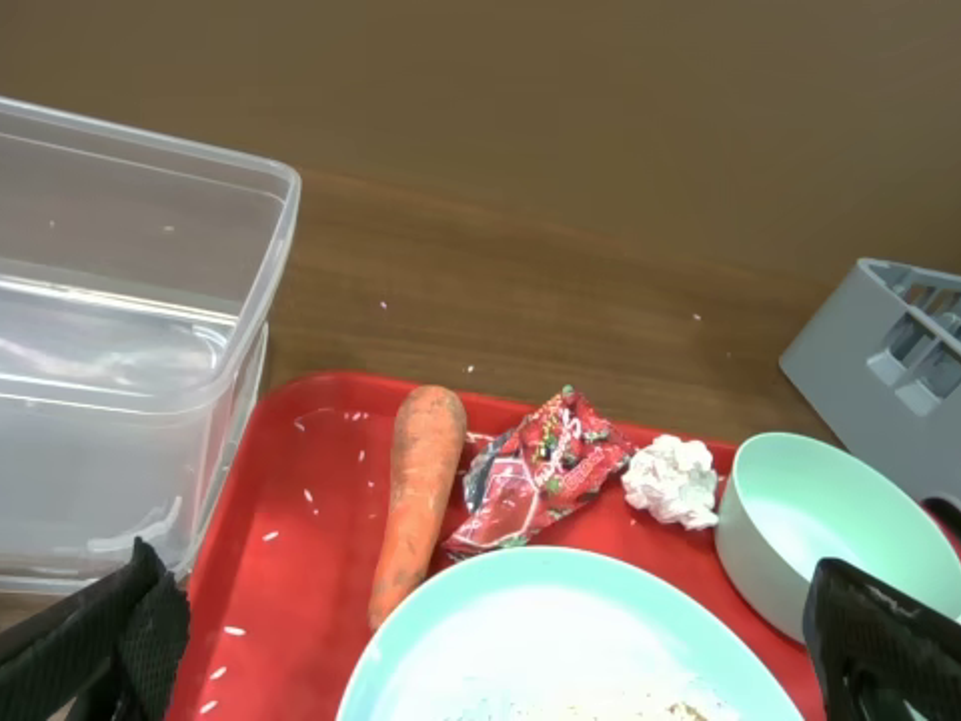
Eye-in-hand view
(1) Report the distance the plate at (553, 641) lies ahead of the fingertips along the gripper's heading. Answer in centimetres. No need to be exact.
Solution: 12 centimeters
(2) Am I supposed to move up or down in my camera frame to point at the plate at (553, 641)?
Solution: down
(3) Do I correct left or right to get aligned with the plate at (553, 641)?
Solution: right
